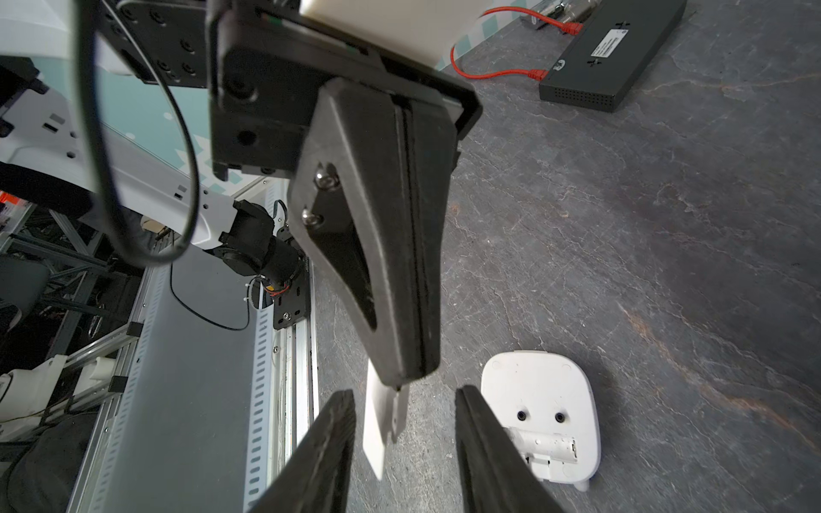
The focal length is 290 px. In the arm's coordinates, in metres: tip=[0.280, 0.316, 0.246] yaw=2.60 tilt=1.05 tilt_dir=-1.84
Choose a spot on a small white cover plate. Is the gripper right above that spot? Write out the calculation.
Small white cover plate: at (378, 422)
Going straight down, the gripper lands at: (406, 412)
Offset right in the picture ≈ -0.011 m
Offset up in the picture ≈ -0.003 m
Picture right, in the arm's axes = (cos(yaw), sin(yaw)) = (cos(2.60), sin(2.60)) = (-0.857, 0.516)
Picture up, in the arm's axes = (-sin(yaw), cos(yaw)) = (-0.516, -0.857)
Move = offset right × picture right + offset up × picture up = -0.011 × (-0.857, 0.516) + (-0.003) × (-0.516, -0.857) = (0.011, -0.003) m
New position = tip + move = (0.280, 0.316) + (0.011, -0.003) = (0.291, 0.313) m
Distance to move = √(0.011² + (-0.003)²) = 0.011 m
Lined up (within 0.02 m)? 0.011 < 0.02, so yes
